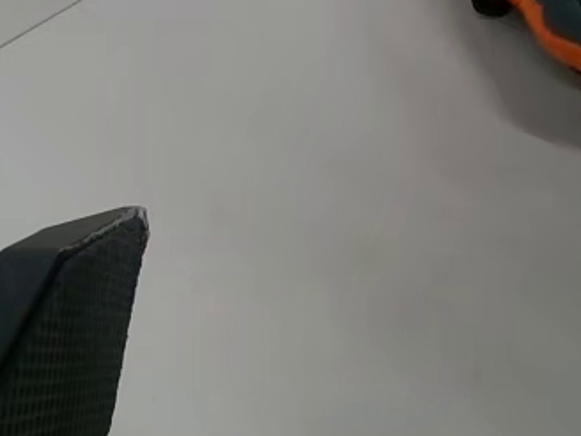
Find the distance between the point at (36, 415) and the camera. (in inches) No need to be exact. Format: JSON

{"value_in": 3}

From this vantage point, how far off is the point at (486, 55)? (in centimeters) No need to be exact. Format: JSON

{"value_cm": 26}

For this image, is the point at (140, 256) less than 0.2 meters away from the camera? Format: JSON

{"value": true}

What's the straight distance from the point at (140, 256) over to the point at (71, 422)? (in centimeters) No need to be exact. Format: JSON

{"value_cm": 3}

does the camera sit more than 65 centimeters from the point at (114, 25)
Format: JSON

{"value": false}

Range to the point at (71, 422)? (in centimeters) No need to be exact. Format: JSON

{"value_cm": 8}

